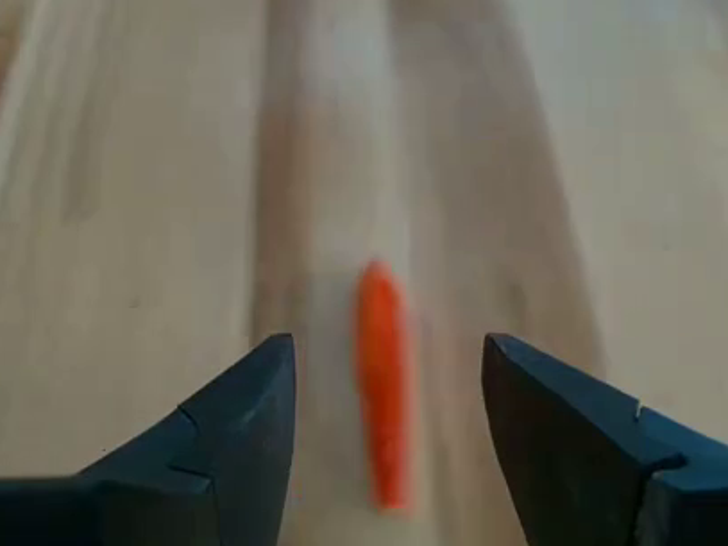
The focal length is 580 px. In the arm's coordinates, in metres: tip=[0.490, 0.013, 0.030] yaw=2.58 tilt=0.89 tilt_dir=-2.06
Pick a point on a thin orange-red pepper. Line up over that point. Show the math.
Thin orange-red pepper: pixel (380, 385)
Spot straight below the gripper: (400, 397)
Gap right in the image ~ -0.005 m
Gap up in the image ~ 0.003 m
Image right, in the arm's axes = (cos(yaw), sin(yaw)) = (cos(2.58), sin(2.58)) = (-0.846, 0.533)
Image up, in the arm's axes = (-sin(yaw), cos(yaw)) = (-0.533, -0.846)
Move = gap right * image right + gap up * image up = -0.005 * (-0.846, 0.533) + 0.003 * (-0.533, -0.846) = (0.003, -0.005) m
Goal = tip + move = (0.490, 0.013) + (0.003, -0.005) = (0.493, 0.008) m
Length of the move = sqrt(0.003**2 + (-0.005)**2) = 0.006 m
Lined up before moving (within 0.02 m)? 0.006 < 0.02, so yes
